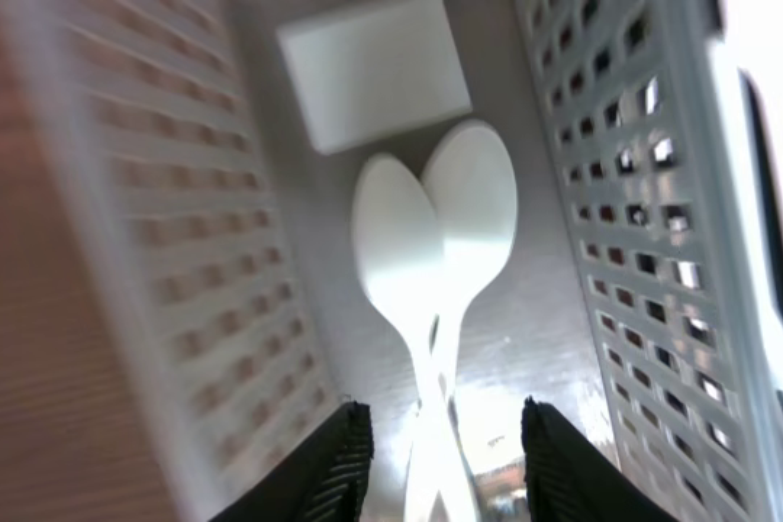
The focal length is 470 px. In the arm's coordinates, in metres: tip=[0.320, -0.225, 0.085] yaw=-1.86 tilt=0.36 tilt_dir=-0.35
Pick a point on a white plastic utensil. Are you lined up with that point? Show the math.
White plastic utensil: pixel (764, 22)
Where the gripper would land: (432, 327)
Error right in the image ≈ 0.119 m
Error up in the image ≈ 0.115 m
Image right, in the arm's axes = (cos(yaw), sin(yaw)) = (cos(-1.86), sin(-1.86)) = (-0.285, -0.958)
Image up, in the arm's axes = (-sin(yaw), cos(yaw)) = (0.958, -0.285)
Move = error right · image right + error up · image up = 0.119 · (-0.285, -0.958) + 0.115 · (0.958, -0.285) = (0.076, -0.147) m
New position = tip + move = (0.320, -0.225) + (0.076, -0.147) = (0.396, -0.372) m
Length of the move = √(0.076² + (-0.147)²) = 0.165 m
Lined up (within 0.02 m)? 0.165 ≥ 0.02, so no
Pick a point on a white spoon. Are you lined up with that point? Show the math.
White spoon: pixel (398, 232)
Where the gripper would land: (432, 327)
Error right in the image ≈ -0.014 m
Error up in the image ≈ 0.037 m
Image right, in the arm's axes = (cos(yaw), sin(yaw)) = (cos(-1.86), sin(-1.86)) = (-0.285, -0.958)
Image up, in the arm's axes = (-sin(yaw), cos(yaw)) = (0.958, -0.285)
Move = error right · image right + error up · image up = -0.014 · (-0.285, -0.958) + 0.037 · (0.958, -0.285) = (0.039, 0.003) m
New position = tip + move = (0.320, -0.225) + (0.039, 0.003) = (0.359, -0.222) m
Length of the move = √(0.039² + 0.003²) = 0.039 m
Lined up (within 0.02 m)? 0.039 ≥ 0.02, so no
